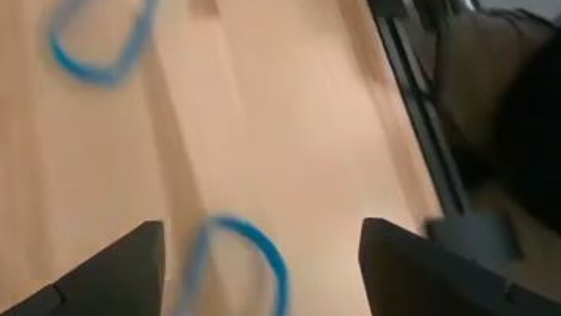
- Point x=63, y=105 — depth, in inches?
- About 7.1 inches
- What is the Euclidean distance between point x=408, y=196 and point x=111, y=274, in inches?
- About 7.8 inches
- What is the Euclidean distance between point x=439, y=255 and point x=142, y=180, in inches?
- About 5.0 inches
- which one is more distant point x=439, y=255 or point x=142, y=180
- Point x=142, y=180
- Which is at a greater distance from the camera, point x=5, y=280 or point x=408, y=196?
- Point x=408, y=196
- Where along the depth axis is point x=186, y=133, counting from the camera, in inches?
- About 8.0 inches
